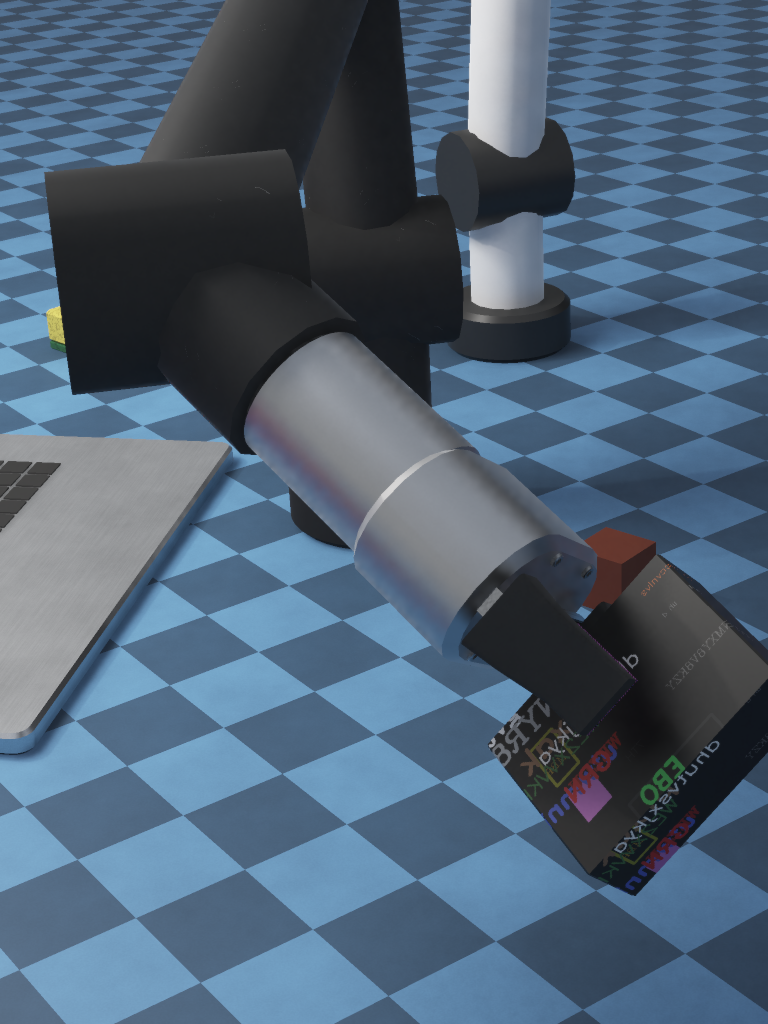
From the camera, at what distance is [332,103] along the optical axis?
3.321 ft

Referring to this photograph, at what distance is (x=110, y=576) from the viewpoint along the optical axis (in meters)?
1.032

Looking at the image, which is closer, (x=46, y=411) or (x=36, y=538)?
(x=36, y=538)

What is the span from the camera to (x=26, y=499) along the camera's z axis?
1.130 meters

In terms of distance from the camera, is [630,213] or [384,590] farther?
[630,213]

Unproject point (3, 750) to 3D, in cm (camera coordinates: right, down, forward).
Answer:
(-18.0, 11.3, 89.0)

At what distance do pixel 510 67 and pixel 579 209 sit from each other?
0.432 m

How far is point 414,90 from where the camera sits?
2.139 metres

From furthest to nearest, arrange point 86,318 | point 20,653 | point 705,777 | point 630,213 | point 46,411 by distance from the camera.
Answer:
point 630,213 > point 46,411 > point 20,653 > point 86,318 > point 705,777

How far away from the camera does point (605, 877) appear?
0.592 meters

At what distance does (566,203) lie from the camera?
1.316 metres

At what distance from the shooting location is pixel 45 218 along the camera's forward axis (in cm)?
173.4

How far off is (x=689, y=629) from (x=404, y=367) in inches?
18.65

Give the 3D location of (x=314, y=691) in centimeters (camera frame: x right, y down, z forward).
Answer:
(-3.4, 8.9, 93.2)

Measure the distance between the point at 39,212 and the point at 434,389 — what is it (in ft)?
2.008

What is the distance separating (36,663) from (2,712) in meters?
0.047

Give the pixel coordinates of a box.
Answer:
(650,733)

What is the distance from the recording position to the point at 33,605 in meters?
1.006
